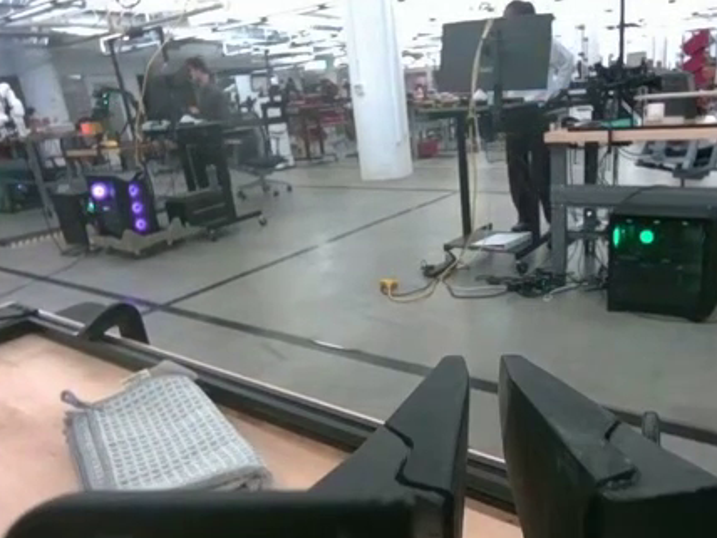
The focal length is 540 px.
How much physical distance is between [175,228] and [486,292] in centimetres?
264.3

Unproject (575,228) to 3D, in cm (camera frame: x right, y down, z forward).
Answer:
(123.6, -22.9, 296.4)

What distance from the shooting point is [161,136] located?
446.1cm

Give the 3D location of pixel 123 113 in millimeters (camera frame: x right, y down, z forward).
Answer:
(-1908, -1278, 4758)

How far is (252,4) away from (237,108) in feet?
3.285

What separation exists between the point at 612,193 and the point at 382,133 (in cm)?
292.4

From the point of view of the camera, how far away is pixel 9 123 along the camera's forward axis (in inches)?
200.83

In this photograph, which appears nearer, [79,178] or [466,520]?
[466,520]

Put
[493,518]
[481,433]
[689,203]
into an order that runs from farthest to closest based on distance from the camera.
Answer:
[689,203] > [481,433] > [493,518]

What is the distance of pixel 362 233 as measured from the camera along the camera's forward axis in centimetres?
426.0

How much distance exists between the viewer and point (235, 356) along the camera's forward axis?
8.207ft

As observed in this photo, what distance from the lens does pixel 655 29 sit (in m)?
4.043

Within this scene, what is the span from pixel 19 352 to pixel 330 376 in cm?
161.5

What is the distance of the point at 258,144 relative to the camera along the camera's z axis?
215.10 inches

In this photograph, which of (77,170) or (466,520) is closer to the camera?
(466,520)

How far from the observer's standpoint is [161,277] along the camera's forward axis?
370.7 centimetres

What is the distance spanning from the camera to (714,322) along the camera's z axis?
7.642 feet

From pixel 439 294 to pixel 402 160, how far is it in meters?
2.597

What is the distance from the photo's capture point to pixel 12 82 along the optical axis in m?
5.170

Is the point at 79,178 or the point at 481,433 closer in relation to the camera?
the point at 481,433

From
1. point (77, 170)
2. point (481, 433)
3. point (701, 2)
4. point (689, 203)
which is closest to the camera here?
point (481, 433)

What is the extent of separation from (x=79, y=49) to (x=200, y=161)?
5.727ft

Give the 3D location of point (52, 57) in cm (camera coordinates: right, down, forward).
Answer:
(-269.6, -188.1, 524.5)
